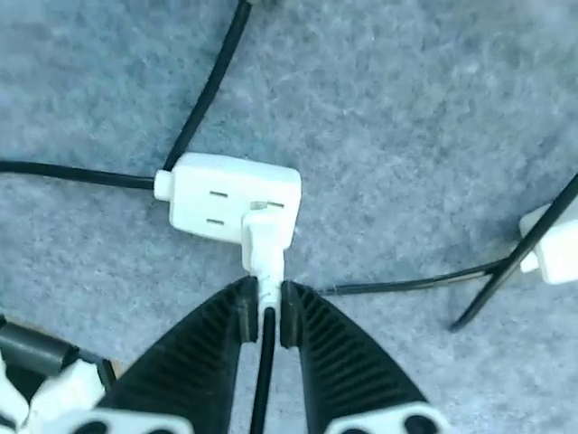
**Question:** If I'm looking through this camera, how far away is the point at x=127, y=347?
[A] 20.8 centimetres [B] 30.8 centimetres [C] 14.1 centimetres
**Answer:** [A]

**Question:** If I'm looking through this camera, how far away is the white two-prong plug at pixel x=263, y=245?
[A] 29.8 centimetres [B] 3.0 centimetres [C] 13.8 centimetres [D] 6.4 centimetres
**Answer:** [C]

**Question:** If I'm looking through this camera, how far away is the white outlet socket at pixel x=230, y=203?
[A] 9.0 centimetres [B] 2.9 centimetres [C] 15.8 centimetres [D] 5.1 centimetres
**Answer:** [C]

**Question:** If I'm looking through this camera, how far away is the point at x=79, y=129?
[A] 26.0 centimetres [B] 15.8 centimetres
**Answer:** [B]

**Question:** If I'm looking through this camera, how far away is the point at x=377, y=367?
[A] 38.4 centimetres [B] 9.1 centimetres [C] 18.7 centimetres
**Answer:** [B]

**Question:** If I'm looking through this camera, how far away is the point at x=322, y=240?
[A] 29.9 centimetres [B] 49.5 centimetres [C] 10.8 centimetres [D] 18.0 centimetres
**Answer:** [D]

